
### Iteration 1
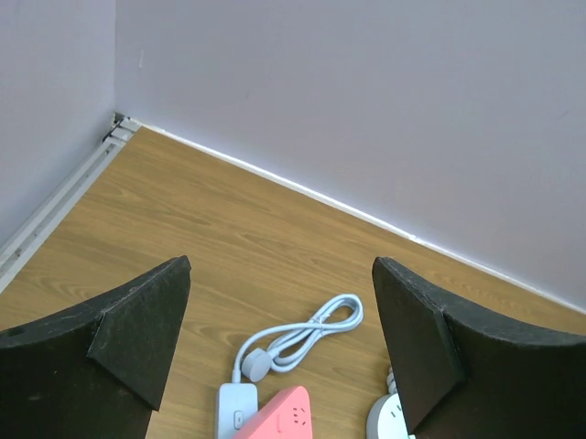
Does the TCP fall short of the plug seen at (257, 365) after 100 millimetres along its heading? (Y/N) N
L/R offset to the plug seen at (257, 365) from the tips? 38 millimetres left

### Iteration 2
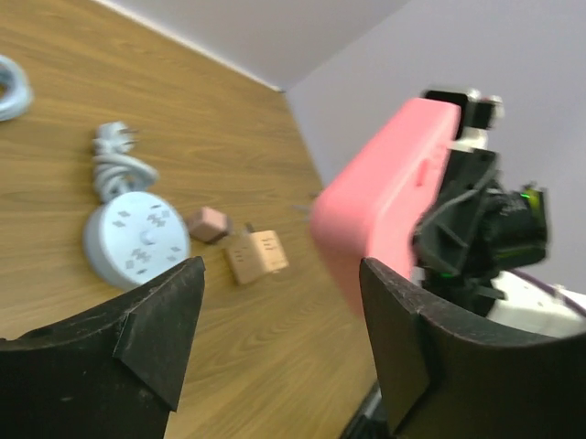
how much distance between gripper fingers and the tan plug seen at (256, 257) 324 millimetres
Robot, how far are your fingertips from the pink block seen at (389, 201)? 54 millimetres

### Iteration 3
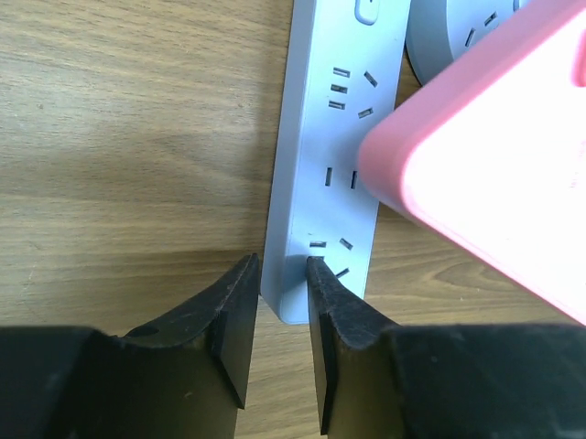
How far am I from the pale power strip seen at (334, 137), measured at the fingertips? 56 millimetres

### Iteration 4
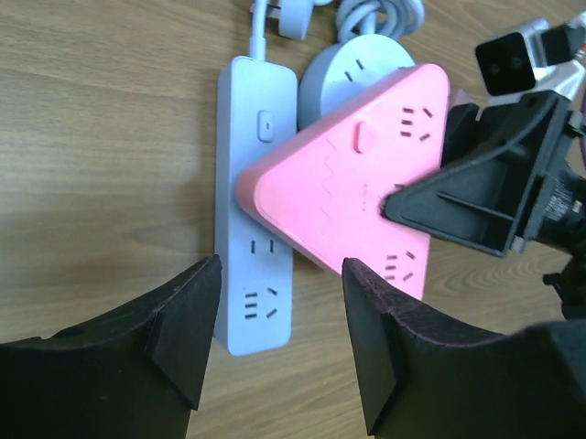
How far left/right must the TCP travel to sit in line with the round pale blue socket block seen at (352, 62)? 43 millimetres right
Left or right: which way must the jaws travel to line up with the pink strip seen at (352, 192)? right

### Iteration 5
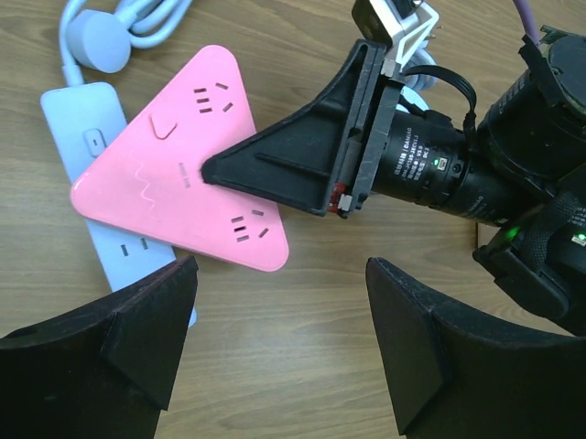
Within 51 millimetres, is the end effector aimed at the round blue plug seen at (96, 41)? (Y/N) N

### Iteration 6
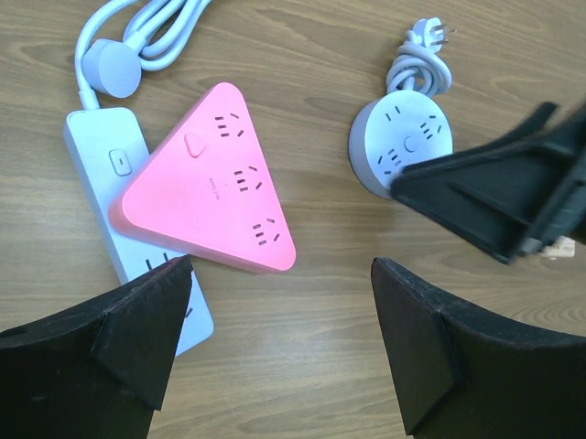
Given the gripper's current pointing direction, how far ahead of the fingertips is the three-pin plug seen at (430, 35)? 294 millimetres
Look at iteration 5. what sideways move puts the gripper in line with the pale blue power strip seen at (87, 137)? 120 millimetres left
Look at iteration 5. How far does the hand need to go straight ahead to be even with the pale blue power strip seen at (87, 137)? 96 millimetres
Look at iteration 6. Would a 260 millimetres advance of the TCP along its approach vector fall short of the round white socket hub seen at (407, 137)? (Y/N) N
